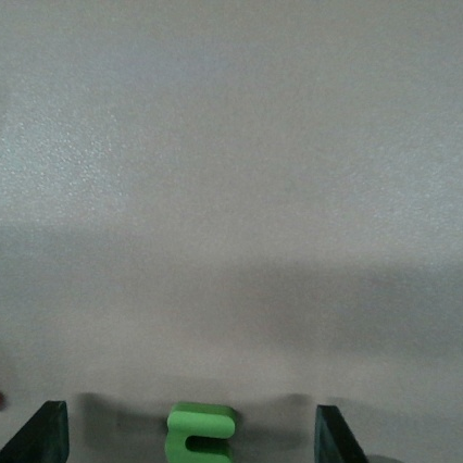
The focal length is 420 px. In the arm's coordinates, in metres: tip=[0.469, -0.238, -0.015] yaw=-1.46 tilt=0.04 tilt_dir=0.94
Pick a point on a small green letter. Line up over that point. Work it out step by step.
Small green letter: at (201, 437)
Going straight down, the gripper lands at: (192, 424)
Gap right in the image ≈ 0.004 m
Gap up in the image ≈ -0.001 m
Image right, in the arm's axes = (cos(yaw), sin(yaw)) = (cos(-1.46), sin(-1.46)) = (0.111, -0.994)
Image up, in the arm's axes = (-sin(yaw), cos(yaw)) = (0.994, 0.111)
Move = gap right · image right + gap up · image up = 0.004 · (0.111, -0.994) + (-0.001) · (0.994, 0.111) = (-0.001, -0.004) m
Target = tip + move = (0.469, -0.238) + (-0.001, -0.004) = (0.468, -0.242) m
Distance to move = √((-0.001)² + (-0.004)²) = 0.004 m
Lined up before moving (within 0.02 m)? 0.004 < 0.02, so yes
